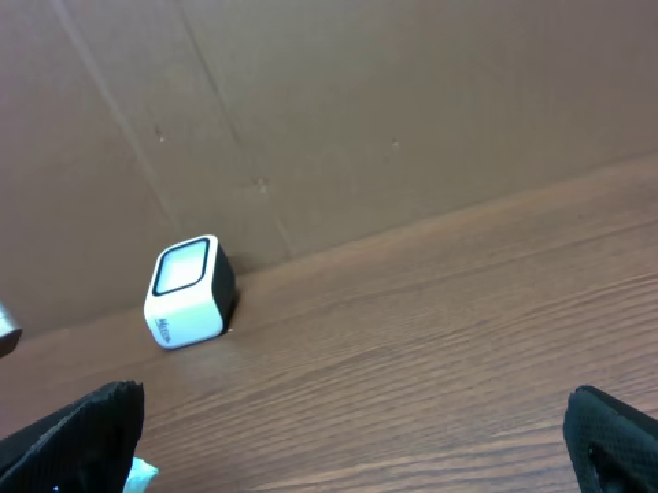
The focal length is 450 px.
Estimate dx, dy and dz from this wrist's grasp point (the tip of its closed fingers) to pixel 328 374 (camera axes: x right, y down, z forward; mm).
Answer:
(-6, 80, 305)

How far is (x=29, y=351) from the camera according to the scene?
709 millimetres

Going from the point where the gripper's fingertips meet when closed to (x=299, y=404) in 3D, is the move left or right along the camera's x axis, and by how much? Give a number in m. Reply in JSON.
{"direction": "left", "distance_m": 0.030}

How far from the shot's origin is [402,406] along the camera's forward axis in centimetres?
33.5

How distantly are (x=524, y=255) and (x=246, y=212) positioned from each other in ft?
1.229

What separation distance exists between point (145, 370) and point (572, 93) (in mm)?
614

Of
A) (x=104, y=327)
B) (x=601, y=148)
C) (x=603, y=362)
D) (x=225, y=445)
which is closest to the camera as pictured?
(x=603, y=362)

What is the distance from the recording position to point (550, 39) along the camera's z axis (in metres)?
0.510

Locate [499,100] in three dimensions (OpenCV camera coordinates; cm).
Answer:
(21.5, -18.3, 54.4)

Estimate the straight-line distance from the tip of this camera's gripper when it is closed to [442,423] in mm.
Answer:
243

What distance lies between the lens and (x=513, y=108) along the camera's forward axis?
1.796ft

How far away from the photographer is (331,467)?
1.019ft

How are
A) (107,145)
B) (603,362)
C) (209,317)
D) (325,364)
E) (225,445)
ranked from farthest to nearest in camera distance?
(107,145) > (209,317) > (325,364) > (225,445) > (603,362)

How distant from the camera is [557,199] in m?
0.531

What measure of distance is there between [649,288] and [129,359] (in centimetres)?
56.3

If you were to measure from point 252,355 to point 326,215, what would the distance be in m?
0.236

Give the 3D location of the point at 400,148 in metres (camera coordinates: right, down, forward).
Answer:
(0.095, -0.129, 0.580)

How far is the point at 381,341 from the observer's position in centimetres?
41.4

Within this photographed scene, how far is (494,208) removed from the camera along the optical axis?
0.570m

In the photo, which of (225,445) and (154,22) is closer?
(225,445)

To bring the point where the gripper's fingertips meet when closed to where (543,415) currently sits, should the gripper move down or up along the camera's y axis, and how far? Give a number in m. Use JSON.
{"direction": "down", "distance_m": 0.076}

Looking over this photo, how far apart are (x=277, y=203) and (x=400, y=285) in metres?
0.230

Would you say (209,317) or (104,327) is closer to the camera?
(209,317)

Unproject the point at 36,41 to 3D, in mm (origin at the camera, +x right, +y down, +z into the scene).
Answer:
(-358, -252, 562)

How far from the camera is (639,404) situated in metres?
0.263

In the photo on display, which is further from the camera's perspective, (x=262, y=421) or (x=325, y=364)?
(x=325, y=364)

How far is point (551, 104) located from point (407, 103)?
182 mm
